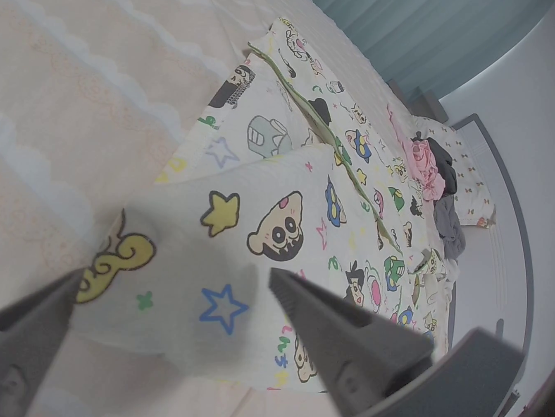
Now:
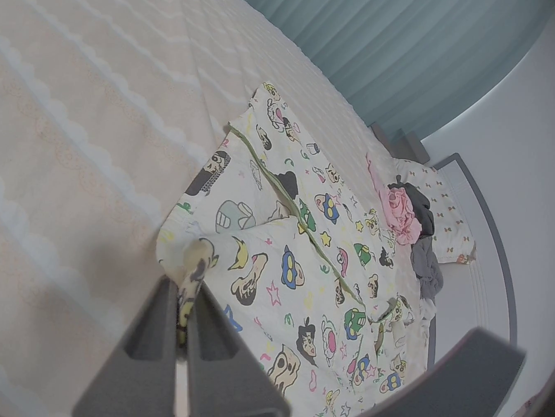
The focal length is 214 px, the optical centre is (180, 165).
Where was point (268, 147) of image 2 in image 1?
[292, 75]
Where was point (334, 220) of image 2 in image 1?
[366, 159]
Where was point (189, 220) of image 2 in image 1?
[214, 136]
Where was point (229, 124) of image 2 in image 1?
[249, 45]
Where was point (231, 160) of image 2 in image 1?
[256, 76]
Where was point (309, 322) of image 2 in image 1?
[356, 266]
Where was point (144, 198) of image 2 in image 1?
[160, 107]
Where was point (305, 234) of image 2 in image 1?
[342, 166]
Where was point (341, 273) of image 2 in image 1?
[380, 214]
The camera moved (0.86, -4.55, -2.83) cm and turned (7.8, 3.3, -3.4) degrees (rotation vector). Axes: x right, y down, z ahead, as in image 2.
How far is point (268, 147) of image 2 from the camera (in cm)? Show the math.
Same point in image 1: (292, 75)
Lens distortion: too large to triangulate
Depth ≈ 28.3 cm
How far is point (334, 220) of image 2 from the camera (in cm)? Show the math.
Same point in image 1: (366, 159)
Lens distortion: too large to triangulate
Depth ≈ 29.1 cm
